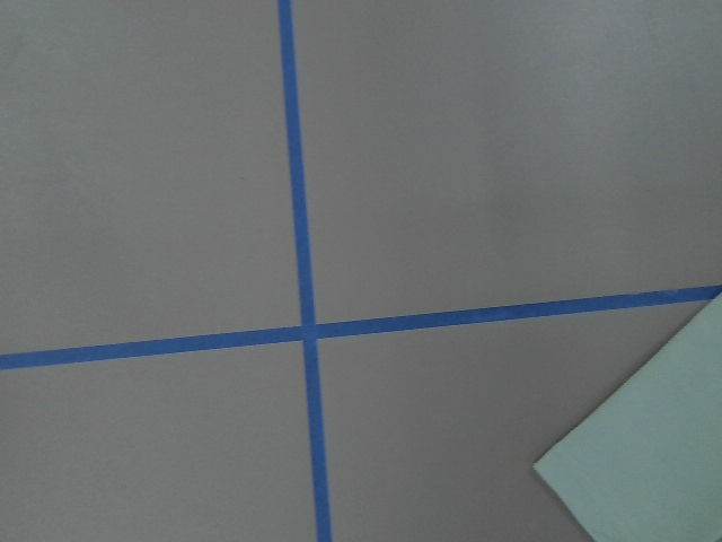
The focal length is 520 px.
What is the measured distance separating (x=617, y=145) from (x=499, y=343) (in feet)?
0.567

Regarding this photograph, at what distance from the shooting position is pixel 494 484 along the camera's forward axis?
1.186ft

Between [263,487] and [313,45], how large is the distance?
0.313 metres

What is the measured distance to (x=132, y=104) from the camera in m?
0.372

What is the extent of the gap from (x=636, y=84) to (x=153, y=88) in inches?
14.02

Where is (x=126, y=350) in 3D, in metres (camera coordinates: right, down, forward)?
(-0.159, 0.052, 0.356)

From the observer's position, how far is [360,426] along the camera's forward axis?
0.360 metres

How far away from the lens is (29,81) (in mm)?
370

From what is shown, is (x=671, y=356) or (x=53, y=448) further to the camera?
(x=671, y=356)

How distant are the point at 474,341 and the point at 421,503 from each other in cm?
11.6

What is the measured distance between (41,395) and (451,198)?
31.3 cm

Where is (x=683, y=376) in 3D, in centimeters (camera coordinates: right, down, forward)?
(23.0, 7.3, 37.4)

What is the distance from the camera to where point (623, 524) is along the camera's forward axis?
0.363 metres

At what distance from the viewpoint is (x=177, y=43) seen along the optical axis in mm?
378

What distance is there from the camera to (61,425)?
0.350 m

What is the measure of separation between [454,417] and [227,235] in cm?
20.2

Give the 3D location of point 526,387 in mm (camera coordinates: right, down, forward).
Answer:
(116, 80, 369)

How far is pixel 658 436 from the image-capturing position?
369 millimetres

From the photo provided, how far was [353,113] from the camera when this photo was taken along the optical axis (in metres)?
0.380
